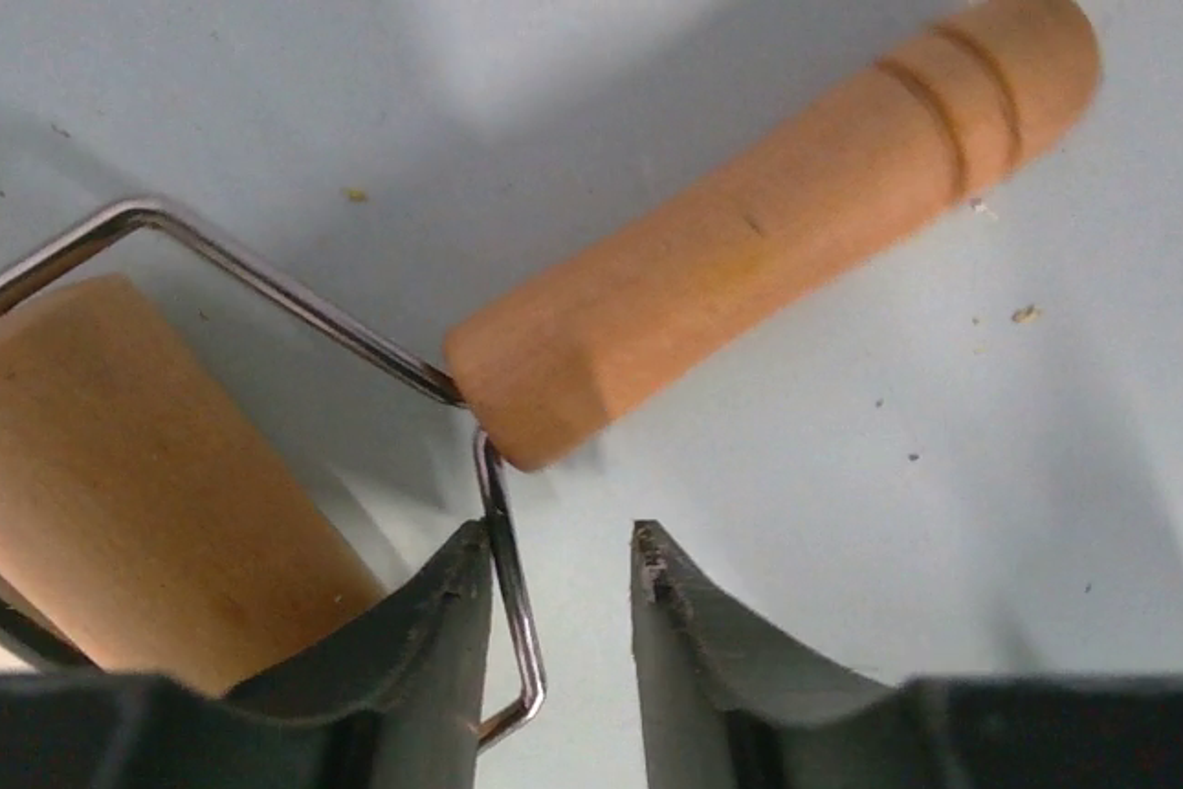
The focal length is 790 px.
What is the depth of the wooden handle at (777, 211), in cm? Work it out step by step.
True size: about 2.5 cm
Edge pixels: (741, 154), (822, 282)
Size in pixels = sqrt((822 - 741)^2 + (282 - 154)^2) = 151 px
Depth = focal length * true size / size in pixels = 790 * 2.5 / 151 = 13.1 cm
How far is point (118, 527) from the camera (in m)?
0.106
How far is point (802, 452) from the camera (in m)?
0.167
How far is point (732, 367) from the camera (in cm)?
15.7
